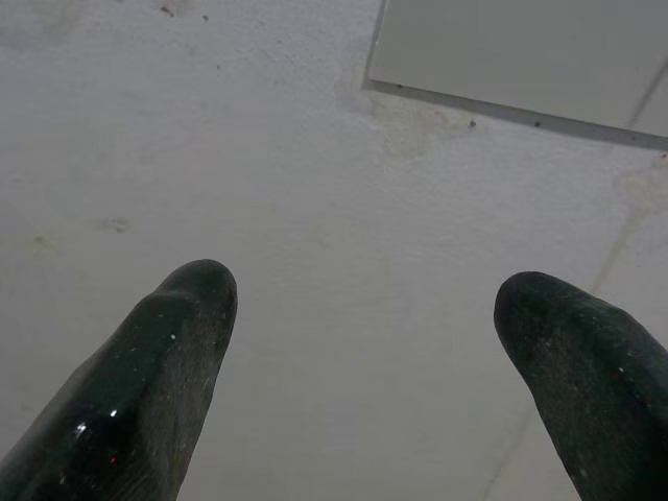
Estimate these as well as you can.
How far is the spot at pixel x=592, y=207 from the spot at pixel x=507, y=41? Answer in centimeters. ~16.7 centimeters
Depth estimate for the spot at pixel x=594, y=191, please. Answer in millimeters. ~366 millimeters
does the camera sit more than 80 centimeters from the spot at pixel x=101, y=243 No
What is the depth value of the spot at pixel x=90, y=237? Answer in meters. ~0.370 meters
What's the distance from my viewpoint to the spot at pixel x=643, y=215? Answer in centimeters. ~37.9 centimeters
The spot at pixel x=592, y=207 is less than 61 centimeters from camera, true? Yes
